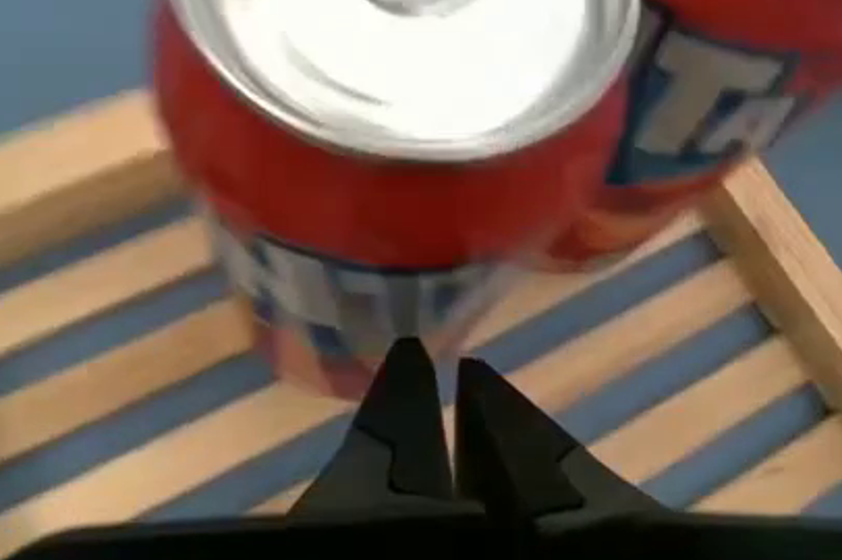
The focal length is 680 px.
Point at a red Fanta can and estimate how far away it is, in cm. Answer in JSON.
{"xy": [397, 32], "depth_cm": 7.7}
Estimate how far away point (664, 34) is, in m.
0.102
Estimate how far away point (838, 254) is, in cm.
20.4
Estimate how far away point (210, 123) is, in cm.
8.0
